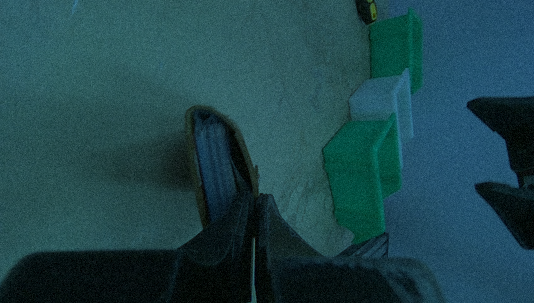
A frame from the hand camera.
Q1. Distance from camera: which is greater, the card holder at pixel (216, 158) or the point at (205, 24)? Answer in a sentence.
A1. The point at (205, 24) is more distant.

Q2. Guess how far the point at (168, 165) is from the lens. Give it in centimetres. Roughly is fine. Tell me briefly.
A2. 21 cm or so.

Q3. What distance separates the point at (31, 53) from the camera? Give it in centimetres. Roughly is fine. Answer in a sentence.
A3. The depth is 14 cm.

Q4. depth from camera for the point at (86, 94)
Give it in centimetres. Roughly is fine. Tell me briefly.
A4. Close to 16 cm.

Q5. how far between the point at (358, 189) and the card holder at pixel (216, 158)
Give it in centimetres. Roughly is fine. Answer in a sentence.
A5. It's about 30 cm.

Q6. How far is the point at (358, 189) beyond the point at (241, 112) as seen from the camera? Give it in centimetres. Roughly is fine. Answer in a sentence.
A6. It's 13 cm deeper.

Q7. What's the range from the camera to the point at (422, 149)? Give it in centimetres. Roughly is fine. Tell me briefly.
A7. 66 cm.

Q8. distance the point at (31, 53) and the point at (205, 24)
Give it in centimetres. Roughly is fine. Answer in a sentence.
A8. The distance is about 13 cm.

